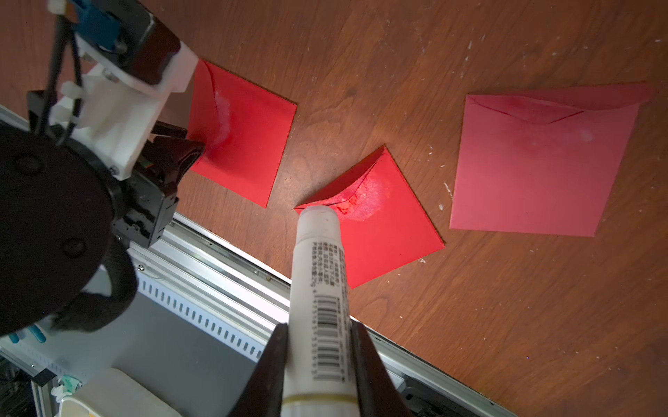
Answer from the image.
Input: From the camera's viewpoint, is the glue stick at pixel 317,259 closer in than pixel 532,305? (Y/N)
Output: Y.
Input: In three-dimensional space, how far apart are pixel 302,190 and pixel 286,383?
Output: About 7 inches.
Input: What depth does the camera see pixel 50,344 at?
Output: About 18 inches.
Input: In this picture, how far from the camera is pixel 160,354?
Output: About 15 inches.
